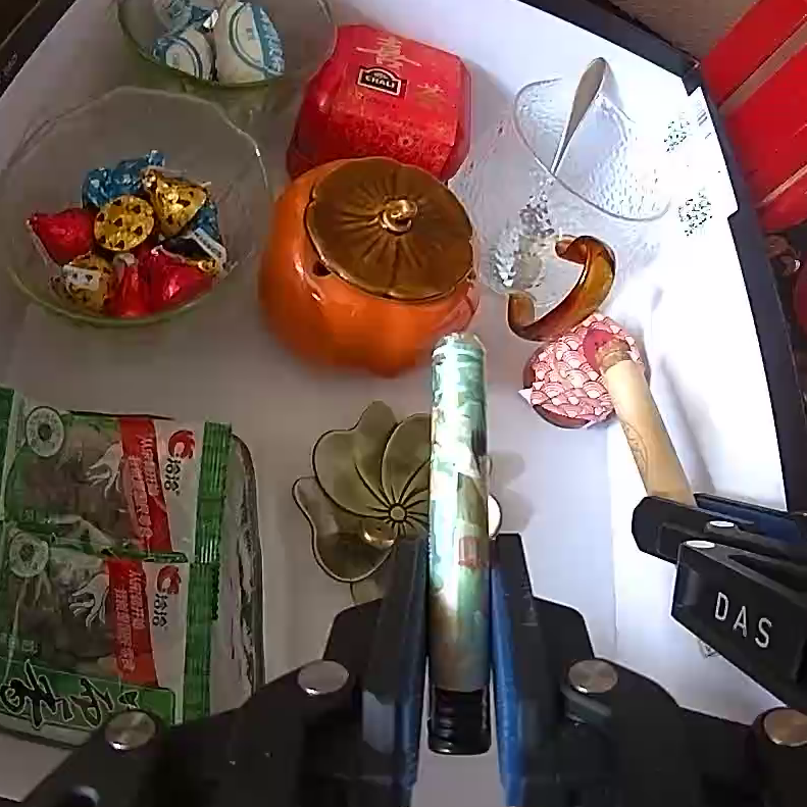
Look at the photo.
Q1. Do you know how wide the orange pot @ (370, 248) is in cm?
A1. 7.8 centimeters

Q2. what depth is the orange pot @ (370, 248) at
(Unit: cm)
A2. 21.2 centimeters

